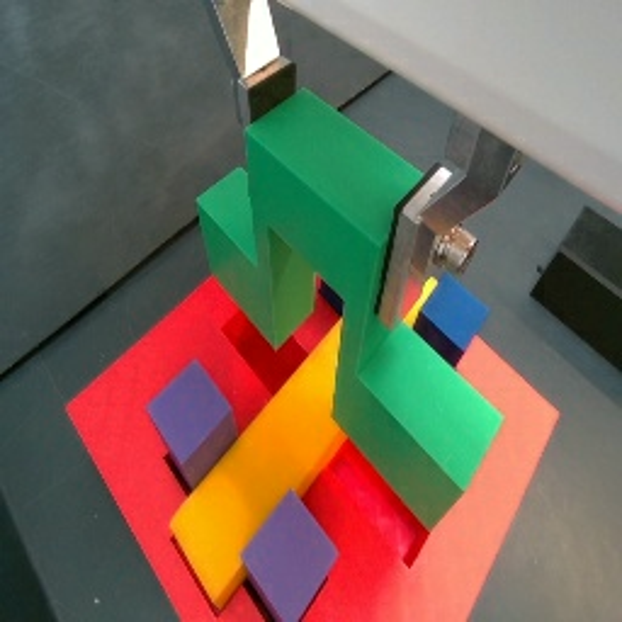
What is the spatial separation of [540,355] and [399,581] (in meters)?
0.223

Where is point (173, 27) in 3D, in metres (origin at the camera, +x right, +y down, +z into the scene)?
(-0.121, -0.201, 0.353)

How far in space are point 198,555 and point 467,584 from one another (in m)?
0.145

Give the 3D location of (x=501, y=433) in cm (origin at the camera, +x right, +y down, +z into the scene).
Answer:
(12.9, 5.9, 24.6)

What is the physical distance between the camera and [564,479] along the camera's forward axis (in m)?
0.290

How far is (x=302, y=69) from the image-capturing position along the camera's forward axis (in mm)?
436

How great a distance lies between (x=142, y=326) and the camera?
1.085ft

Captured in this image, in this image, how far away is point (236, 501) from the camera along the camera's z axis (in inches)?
7.54

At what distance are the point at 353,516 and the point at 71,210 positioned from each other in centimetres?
28.9

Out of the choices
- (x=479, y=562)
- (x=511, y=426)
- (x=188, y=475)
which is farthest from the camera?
(x=511, y=426)

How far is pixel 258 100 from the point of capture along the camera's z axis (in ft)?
0.455

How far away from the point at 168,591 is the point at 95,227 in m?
0.239

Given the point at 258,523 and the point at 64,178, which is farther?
the point at 64,178

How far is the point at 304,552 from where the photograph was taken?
0.518 feet

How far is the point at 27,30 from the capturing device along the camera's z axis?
294 mm

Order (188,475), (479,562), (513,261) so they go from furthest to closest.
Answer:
(513,261) → (479,562) → (188,475)

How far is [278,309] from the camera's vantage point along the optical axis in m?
0.193

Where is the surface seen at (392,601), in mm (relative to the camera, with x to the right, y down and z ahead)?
(47, 115, 202)

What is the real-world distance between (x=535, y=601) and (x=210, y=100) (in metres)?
0.412

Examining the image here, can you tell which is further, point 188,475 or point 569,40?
point 188,475

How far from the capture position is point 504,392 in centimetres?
25.9

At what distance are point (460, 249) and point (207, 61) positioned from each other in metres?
0.350
